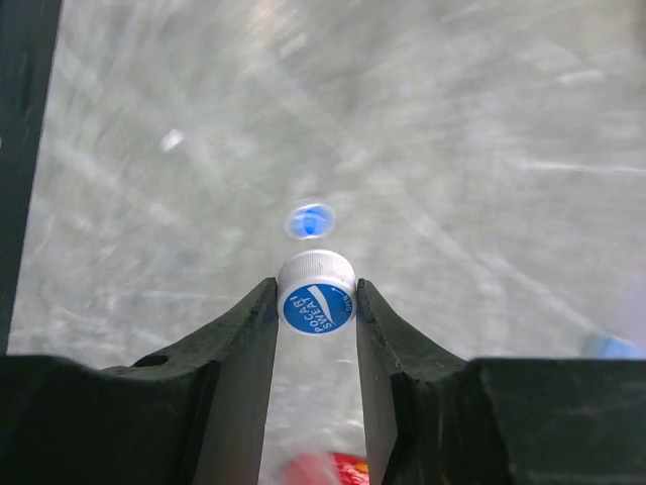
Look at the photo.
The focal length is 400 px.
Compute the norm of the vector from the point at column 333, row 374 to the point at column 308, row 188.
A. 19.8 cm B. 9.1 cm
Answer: A
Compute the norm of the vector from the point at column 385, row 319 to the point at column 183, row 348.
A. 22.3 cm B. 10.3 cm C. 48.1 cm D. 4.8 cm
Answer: D
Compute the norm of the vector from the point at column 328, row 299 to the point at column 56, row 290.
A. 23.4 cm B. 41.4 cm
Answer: A
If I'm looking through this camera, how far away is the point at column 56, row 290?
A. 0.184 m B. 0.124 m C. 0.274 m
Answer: C
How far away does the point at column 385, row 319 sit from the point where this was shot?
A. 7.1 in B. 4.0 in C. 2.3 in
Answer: B
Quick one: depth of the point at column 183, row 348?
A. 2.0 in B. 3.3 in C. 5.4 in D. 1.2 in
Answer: B
